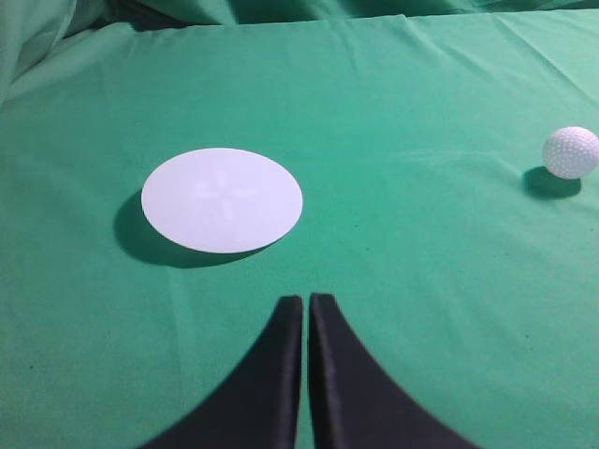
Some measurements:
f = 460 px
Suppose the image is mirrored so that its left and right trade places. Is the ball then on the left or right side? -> left
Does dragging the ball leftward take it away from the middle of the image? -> no
